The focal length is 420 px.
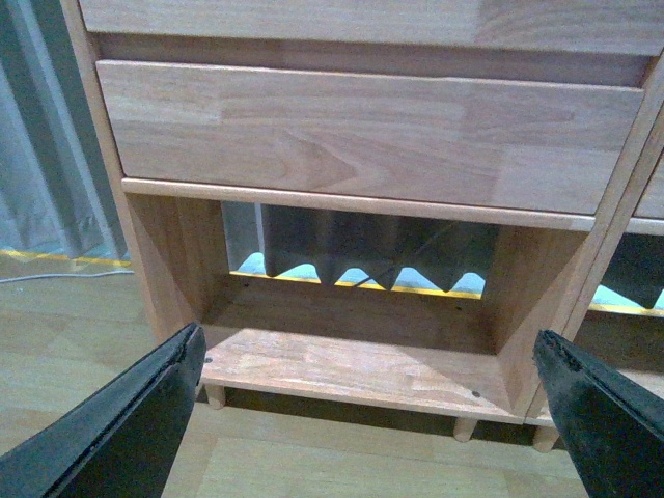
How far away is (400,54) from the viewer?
406mm

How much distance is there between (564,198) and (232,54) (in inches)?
15.00

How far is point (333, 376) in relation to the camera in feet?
2.318

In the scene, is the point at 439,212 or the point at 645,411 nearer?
the point at 645,411

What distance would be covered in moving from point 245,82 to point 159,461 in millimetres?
404

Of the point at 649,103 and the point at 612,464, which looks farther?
the point at 649,103

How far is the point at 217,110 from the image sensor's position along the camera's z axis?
438mm

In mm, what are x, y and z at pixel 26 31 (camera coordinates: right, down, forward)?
(-623, -455, 840)

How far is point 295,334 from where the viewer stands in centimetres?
79.8

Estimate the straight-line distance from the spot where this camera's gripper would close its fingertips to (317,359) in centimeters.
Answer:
66.1

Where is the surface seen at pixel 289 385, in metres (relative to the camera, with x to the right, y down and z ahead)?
(-0.069, 0.217, 0.687)

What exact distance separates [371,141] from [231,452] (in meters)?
0.621

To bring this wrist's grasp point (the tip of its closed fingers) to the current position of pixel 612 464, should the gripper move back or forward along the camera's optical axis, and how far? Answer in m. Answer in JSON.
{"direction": "back", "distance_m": 0.025}

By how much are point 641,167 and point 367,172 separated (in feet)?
0.899

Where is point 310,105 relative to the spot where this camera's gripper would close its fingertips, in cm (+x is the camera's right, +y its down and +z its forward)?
(-3.0, -17.3, 31.9)

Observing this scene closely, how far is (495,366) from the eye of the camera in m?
0.722

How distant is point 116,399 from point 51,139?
3.711ft

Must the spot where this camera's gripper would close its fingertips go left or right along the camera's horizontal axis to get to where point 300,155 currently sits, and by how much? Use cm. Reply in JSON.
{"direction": "left", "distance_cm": 4.3}

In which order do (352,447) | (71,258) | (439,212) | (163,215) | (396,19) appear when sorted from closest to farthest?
(396,19) < (439,212) < (163,215) < (352,447) < (71,258)

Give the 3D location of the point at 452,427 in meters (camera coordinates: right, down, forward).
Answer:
(0.231, 0.331, 0.785)

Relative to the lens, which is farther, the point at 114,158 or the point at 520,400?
the point at 520,400

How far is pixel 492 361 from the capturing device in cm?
73.6

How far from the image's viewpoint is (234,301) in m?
0.880

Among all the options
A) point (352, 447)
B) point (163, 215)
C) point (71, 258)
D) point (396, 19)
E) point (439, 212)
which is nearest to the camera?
point (396, 19)

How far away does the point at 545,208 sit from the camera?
44.6cm

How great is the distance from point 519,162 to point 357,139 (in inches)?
6.60

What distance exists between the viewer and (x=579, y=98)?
38.6 cm
